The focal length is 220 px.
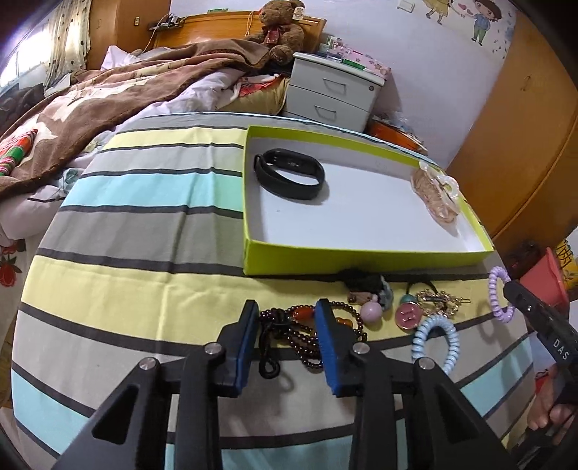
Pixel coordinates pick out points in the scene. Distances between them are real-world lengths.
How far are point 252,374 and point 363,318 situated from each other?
75mm

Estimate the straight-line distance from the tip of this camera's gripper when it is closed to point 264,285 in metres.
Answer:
0.019

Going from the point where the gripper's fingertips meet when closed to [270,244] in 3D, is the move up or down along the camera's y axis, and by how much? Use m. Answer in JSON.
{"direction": "up", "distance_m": 0.037}

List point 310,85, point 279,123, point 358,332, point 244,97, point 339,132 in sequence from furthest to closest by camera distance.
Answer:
point 310,85 > point 244,97 > point 339,132 > point 279,123 > point 358,332

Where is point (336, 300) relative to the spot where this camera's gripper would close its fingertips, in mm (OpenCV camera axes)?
(34, 0, 12)

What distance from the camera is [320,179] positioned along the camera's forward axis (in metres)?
0.199

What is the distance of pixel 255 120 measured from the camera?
0.277 m

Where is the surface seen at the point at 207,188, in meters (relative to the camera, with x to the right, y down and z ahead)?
(-0.067, -0.052, 0.177)

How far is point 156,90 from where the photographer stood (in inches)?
19.08

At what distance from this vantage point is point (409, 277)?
0.545 ft

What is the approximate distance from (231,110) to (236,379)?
805 mm

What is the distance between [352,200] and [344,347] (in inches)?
6.24

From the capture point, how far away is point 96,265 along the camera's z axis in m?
0.116

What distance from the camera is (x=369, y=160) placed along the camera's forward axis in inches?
9.61

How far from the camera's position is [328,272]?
0.146 metres

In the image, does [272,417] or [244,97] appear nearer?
[272,417]

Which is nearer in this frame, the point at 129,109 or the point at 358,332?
the point at 358,332

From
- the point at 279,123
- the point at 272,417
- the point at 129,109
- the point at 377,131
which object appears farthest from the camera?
the point at 377,131

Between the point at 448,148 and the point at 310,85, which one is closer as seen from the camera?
the point at 310,85

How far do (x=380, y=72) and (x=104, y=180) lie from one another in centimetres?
125.6

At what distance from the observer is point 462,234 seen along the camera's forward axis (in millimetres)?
227

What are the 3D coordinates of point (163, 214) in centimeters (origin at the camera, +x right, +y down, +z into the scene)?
(-9.5, -2.6, 15.3)

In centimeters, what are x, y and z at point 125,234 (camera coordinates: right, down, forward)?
(-12.1, -1.1, 13.6)

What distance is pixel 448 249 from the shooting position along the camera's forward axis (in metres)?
0.203

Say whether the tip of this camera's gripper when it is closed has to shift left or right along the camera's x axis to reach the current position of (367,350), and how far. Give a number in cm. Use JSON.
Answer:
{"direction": "right", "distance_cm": 3.1}

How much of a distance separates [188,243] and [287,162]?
0.401ft

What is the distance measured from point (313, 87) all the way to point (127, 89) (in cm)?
76.8
